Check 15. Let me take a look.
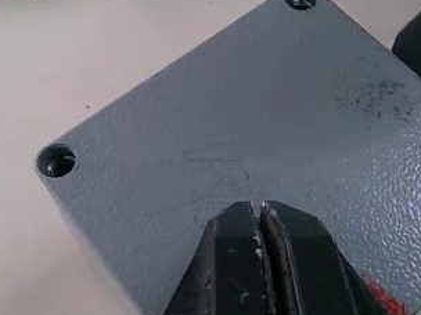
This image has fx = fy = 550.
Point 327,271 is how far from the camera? 7.1 centimetres
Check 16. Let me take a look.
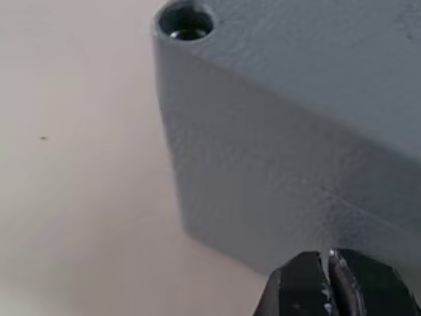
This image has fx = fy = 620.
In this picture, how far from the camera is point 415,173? 7.4 centimetres
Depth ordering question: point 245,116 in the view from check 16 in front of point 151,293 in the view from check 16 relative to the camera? Yep
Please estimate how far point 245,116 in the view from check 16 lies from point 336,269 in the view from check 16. 2.9 centimetres
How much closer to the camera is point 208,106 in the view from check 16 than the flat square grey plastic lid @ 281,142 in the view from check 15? 2.9 centimetres
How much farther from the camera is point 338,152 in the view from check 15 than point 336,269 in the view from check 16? 2.2 centimetres
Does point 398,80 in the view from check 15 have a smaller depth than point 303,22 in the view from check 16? Nope
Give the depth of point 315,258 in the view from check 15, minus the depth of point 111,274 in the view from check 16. -5.6 centimetres
